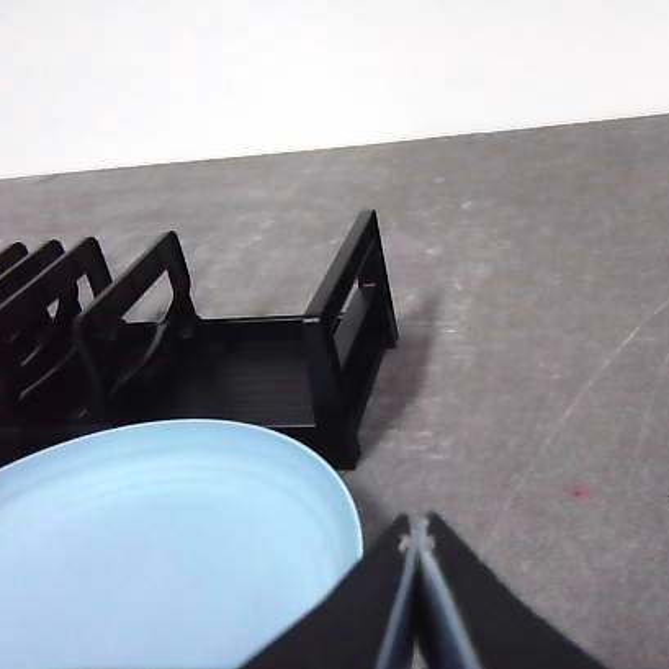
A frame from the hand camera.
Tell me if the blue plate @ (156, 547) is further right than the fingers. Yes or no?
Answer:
no
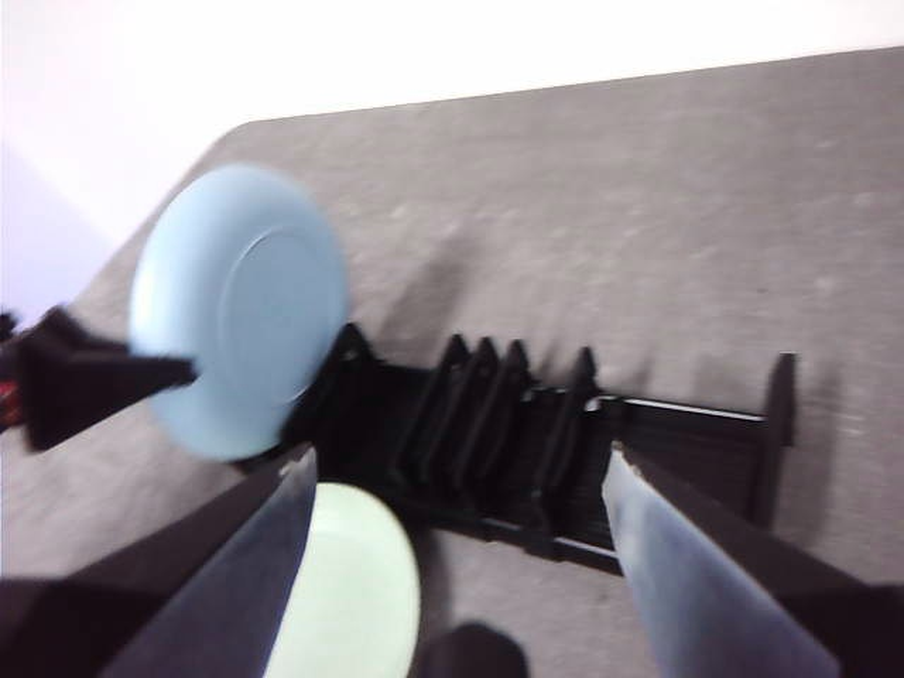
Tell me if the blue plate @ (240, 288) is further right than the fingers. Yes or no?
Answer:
no
